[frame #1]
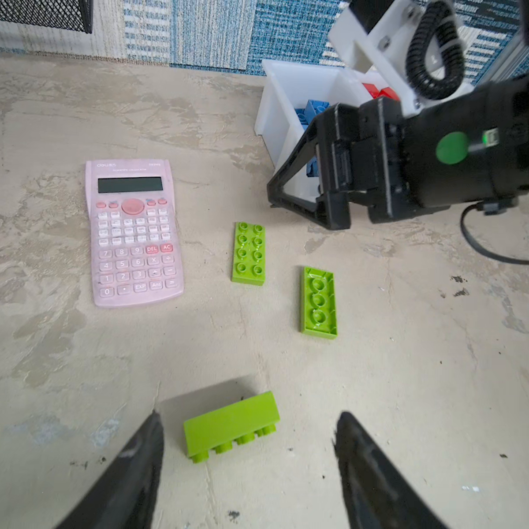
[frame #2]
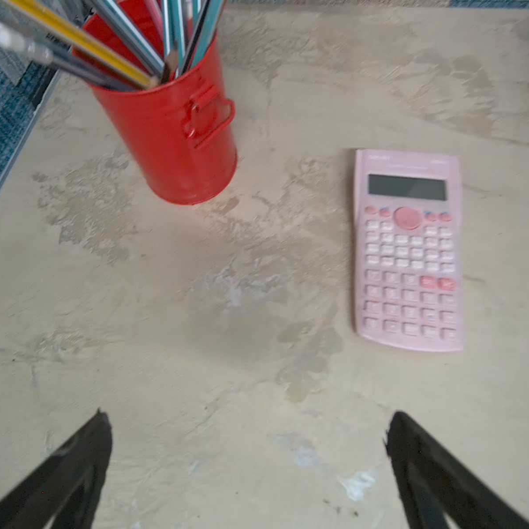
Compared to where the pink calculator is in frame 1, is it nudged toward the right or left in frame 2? right
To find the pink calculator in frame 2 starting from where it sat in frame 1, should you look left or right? right
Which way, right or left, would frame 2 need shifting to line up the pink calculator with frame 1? left
